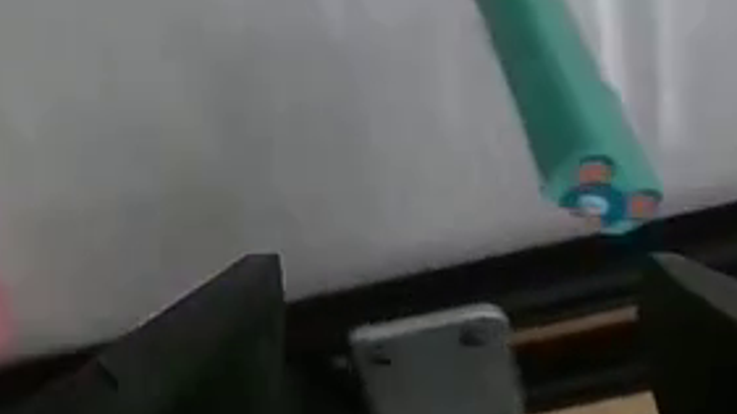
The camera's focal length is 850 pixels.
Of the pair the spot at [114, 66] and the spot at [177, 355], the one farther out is the spot at [114, 66].
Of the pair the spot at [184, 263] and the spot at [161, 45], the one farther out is the spot at [184, 263].
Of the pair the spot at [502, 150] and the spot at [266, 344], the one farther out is the spot at [502, 150].
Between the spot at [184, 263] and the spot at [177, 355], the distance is 8.2 inches.
